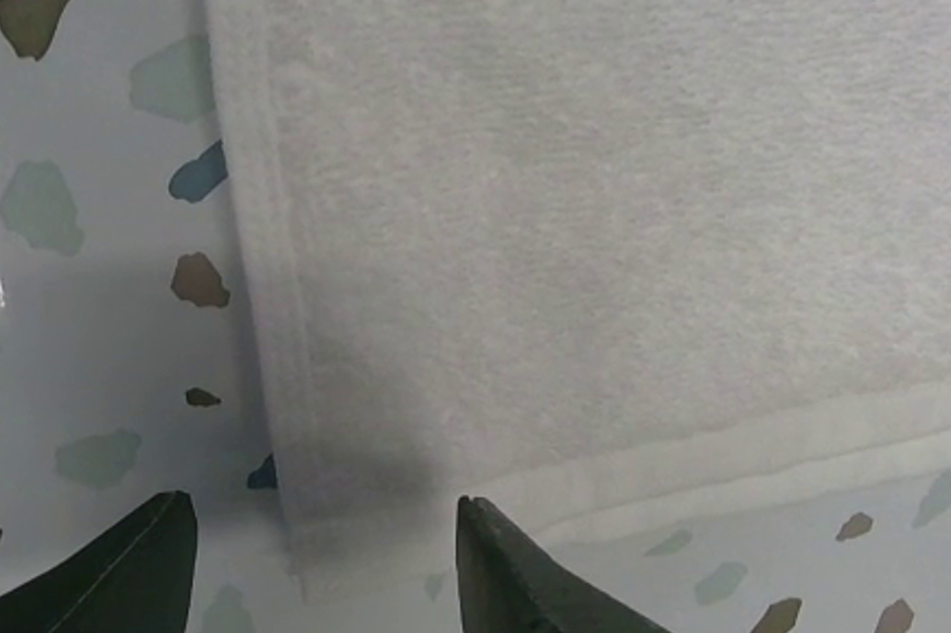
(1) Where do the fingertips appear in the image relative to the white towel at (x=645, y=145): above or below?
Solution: below
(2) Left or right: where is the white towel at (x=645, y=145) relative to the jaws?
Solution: right
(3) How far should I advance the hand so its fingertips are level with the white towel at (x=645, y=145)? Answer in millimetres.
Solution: 53
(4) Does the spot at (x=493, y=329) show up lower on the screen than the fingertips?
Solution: no
